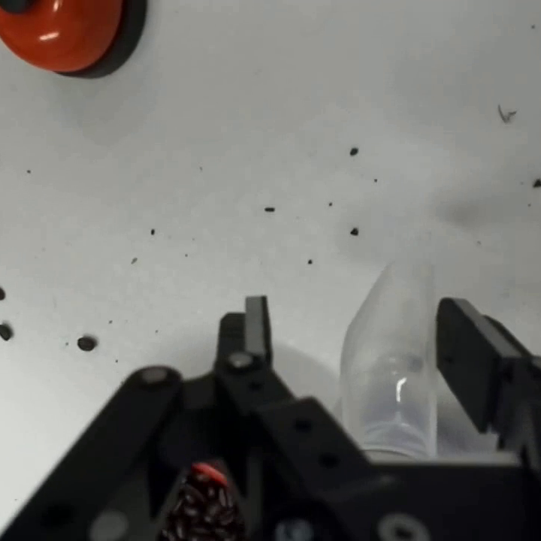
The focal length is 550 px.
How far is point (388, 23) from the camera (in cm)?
21.3
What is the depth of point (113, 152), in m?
0.278
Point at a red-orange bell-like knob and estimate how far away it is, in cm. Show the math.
Position in the image: (72, 36)
Edges: (1, 38), (139, 38)
Size in the image = 139 - 1 = 138 px
True size ~ 5.9 cm
Distance from the camera = focal length * true size / size in the image = 550 * 5.9 / 138 = 23.5 cm
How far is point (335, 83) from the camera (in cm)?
22.8
